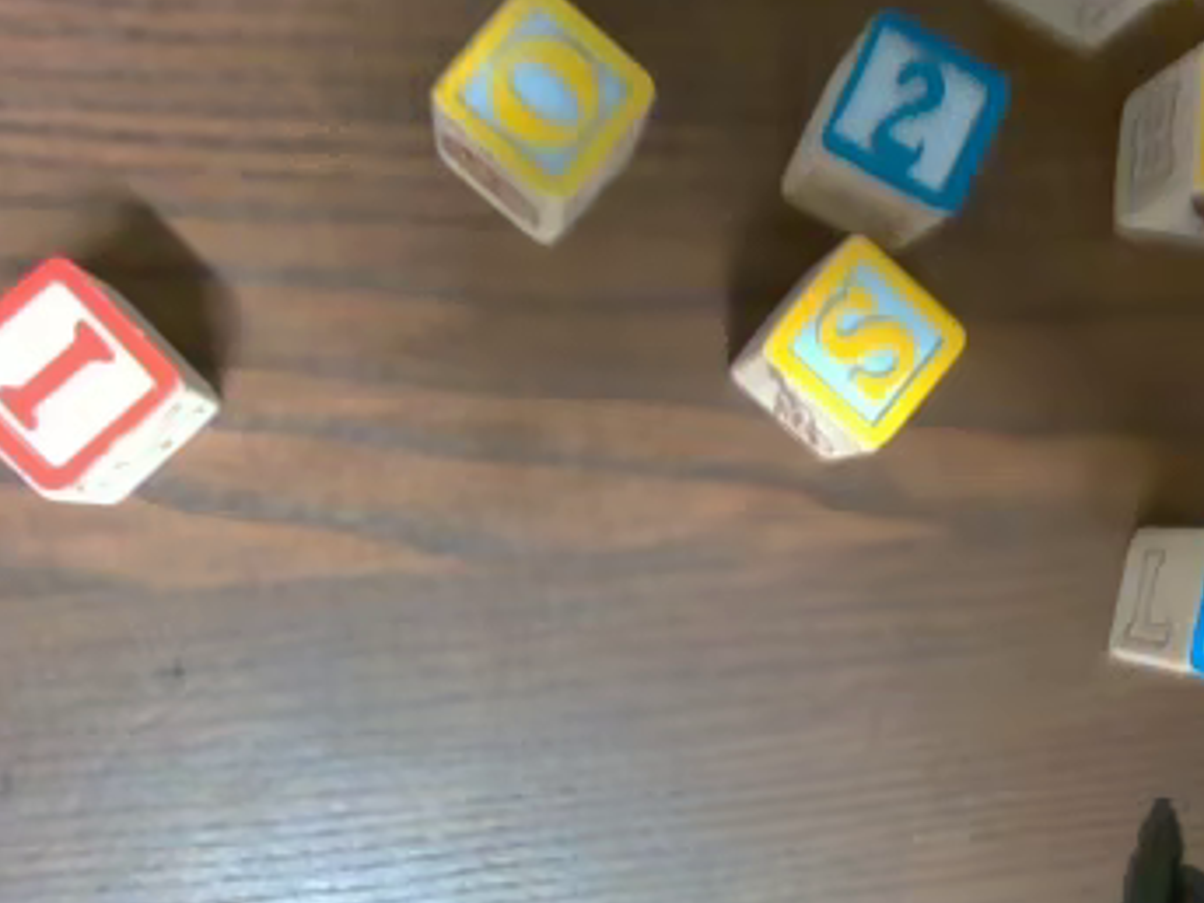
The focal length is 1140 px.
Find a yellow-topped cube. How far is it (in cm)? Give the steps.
Position in the image: (544, 96)
Opposite edges: (466, 45), (615, 178)
Apparent span = √((615 - 466)² + (178 - 45)²) = 200 px
Real span ≈ 3.4 cm
Distance = focal length · real span / apparent span = 1140 · 3.4 / 200 = 19.4 cm
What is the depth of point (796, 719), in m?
0.244
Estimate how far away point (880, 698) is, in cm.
24.7
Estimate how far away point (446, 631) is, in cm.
23.0
